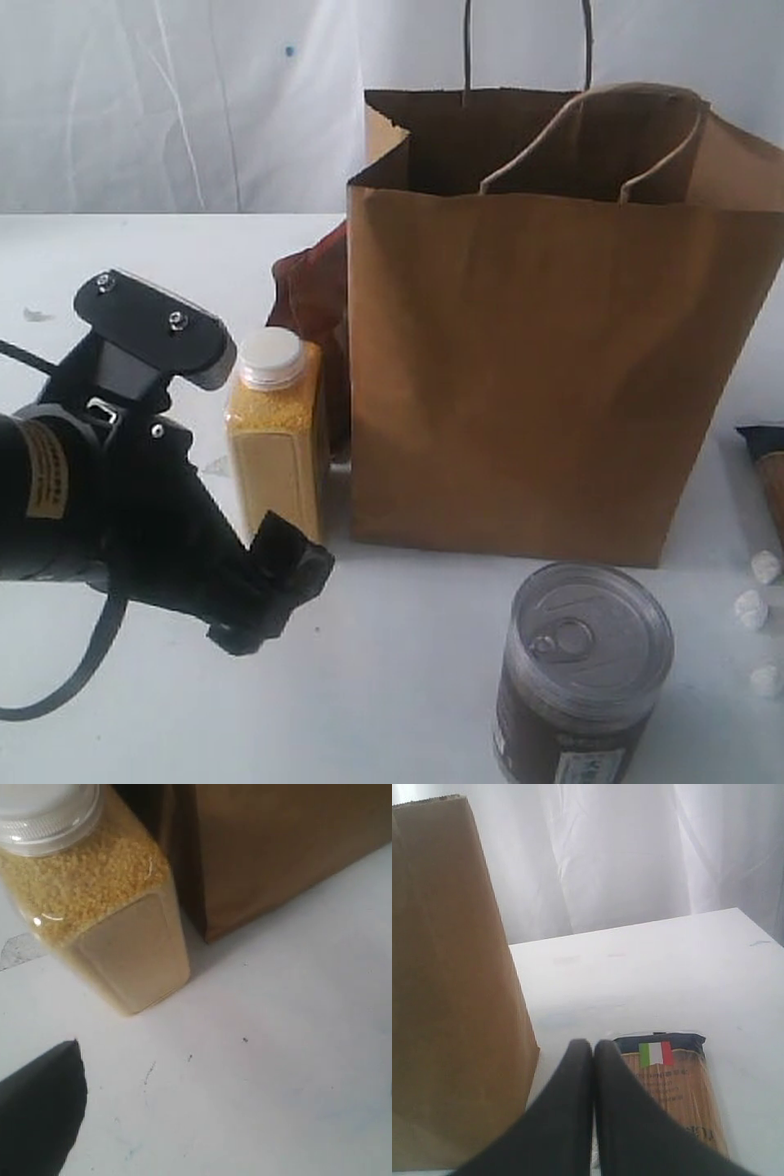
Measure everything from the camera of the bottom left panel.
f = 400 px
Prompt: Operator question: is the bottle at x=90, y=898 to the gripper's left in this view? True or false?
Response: true

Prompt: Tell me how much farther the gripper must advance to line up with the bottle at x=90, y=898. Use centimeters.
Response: 4 centimeters

